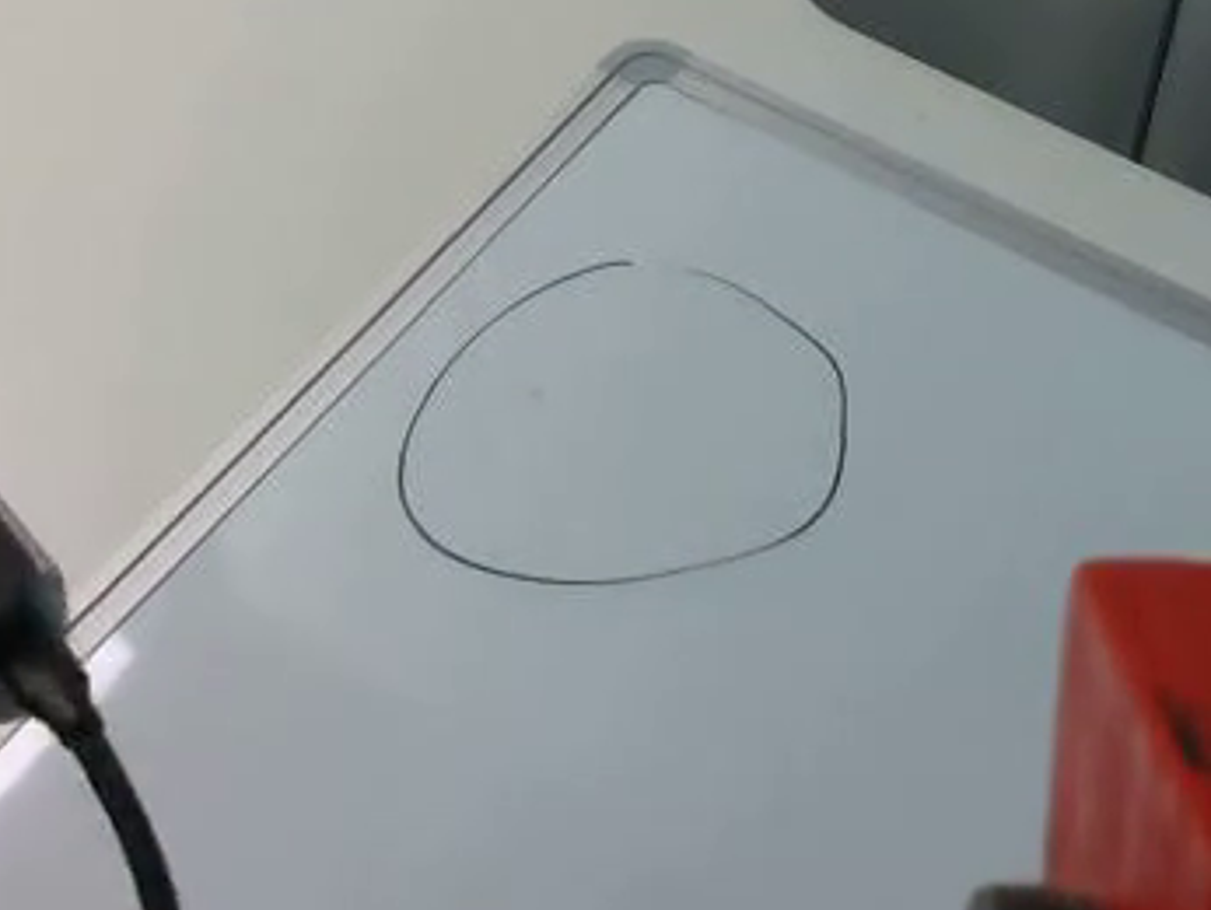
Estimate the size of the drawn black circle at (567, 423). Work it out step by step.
Physical size ≈ 13.3 cm
Edges: (407, 423), (848, 423)
Size in the image = 848 − 407 = 441 px
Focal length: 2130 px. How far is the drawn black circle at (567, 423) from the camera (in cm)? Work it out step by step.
Depth = focal length × physical size / size in the image = 2130 × 13.3 / 441 = 64.2 cm
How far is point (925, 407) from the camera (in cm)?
64.9
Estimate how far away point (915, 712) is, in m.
0.586
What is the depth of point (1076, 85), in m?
0.814
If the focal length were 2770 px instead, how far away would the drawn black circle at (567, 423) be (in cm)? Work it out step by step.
Depth = focal length × physical size / size in the image = 2770 × 13.3 / 441 = 83.5 cm
